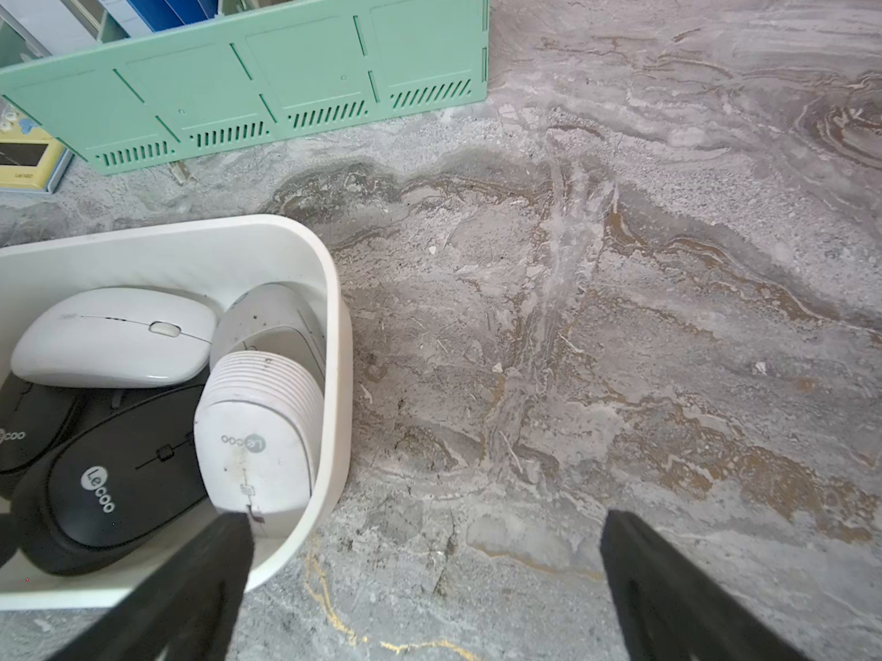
[request] Which side would I find the mint file organiser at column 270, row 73 on relative to my fingers, left or right? Tell me briefly.
[reply] Left.
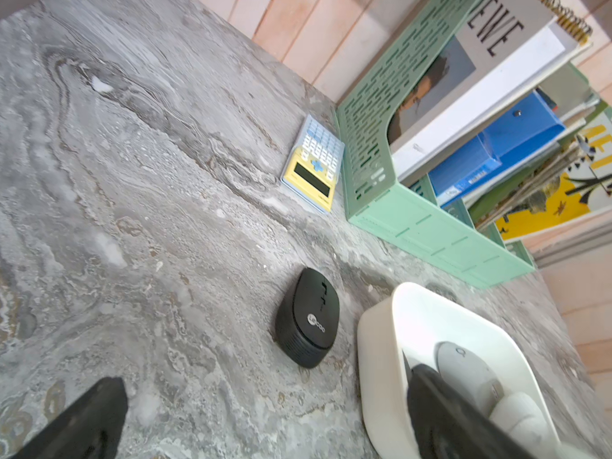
[request] Which side would I find the notebook at column 505, row 31 on relative to my fingers, left or right? Tell me briefly.
[reply] Right.
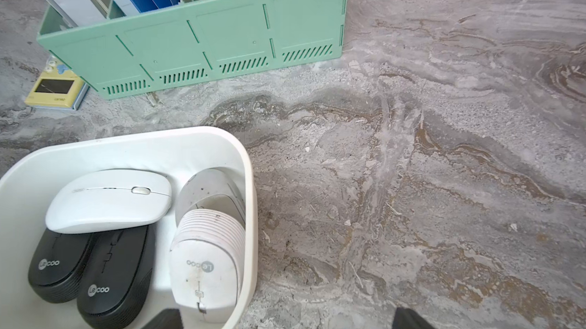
[request] Which side would I find the white ribbed mouse at column 206, row 271 on relative to my fingers, left or right? Tell me briefly.
[reply] Left.
